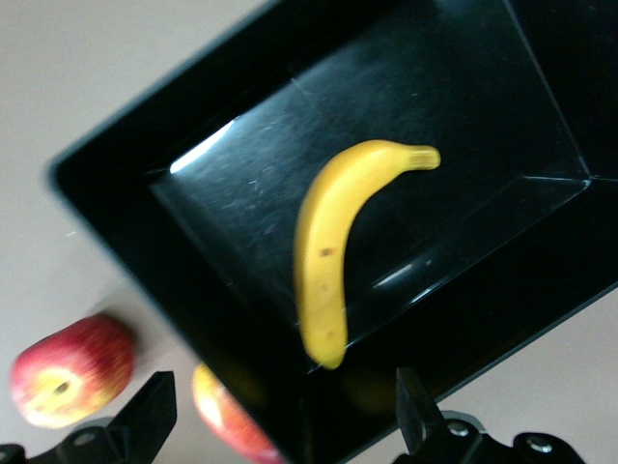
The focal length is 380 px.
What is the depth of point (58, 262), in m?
0.294
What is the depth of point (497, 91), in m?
0.290
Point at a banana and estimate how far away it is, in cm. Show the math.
Location: (363, 168)
Opposite edges: (299, 327), (390, 142)
Size in pixels = √((390 − 299)² + (327 − 142)²) = 206 px
Real size ≈ 15.3 cm
Depth = focal length × real size ÷ size in pixels = 380 × 15.3 ÷ 206 = 28.2 cm
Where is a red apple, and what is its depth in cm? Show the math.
Location: (71, 372)
Opposite edges: (55, 333), (96, 410)
Size in pixels = √((96 − 55)² + (410 − 333)²) = 87 px
Real size ≈ 6.1 cm
Depth = focal length × real size ÷ size in pixels = 380 × 6.1 ÷ 87 = 26.6 cm
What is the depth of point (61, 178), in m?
0.192
